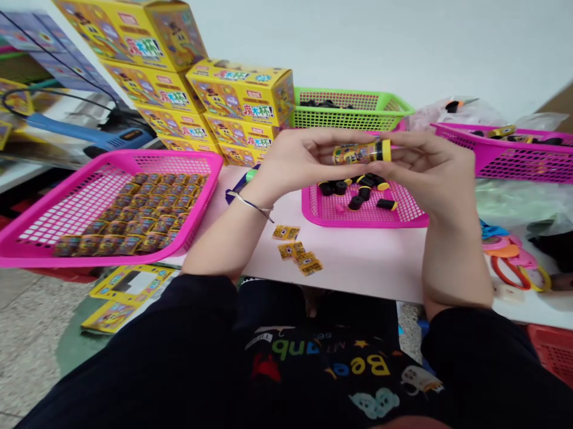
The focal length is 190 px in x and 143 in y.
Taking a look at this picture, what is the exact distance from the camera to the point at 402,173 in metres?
0.168

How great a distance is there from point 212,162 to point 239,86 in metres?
0.209

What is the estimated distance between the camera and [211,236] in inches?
10.50

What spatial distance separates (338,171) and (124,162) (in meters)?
0.556

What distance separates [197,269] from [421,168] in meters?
0.334

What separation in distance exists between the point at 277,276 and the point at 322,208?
0.220m

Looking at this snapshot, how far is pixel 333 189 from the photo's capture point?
0.471 metres

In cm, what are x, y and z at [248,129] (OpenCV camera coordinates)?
(-8.1, -24.9, 44.1)

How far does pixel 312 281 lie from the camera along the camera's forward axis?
0.352 meters

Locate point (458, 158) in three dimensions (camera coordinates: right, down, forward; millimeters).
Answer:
(159, -68, 152)

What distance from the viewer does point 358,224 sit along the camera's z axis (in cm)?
32.6

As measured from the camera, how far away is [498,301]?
0.952ft

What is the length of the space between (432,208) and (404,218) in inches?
10.19

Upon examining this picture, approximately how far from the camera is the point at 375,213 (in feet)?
1.416

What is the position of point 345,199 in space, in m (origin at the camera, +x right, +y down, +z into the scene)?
(0.153, -0.051, 0.468)

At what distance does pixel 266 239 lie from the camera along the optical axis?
1.370 feet

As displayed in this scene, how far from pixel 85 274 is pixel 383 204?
161.0 cm

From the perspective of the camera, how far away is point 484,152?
272mm
